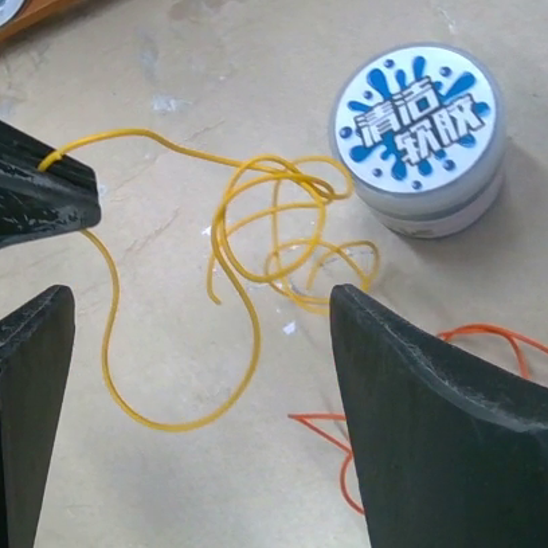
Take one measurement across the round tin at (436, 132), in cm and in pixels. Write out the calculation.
True span ≈ 5.8 cm
Edge pixels: (354, 180), (499, 97)
Span in the image = √((499 - 354)² + (180 - 97)²) = 167 px
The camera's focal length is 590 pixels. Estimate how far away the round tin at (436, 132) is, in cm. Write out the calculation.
Depth = focal length · true span / span in the image = 590 · 5.8 / 167 = 20.5 cm
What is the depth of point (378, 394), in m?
0.110
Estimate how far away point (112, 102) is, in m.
0.376
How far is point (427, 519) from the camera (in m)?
0.085
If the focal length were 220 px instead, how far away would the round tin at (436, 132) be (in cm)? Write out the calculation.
Depth = focal length · true span / span in the image = 220 · 5.8 / 167 = 7.6 cm
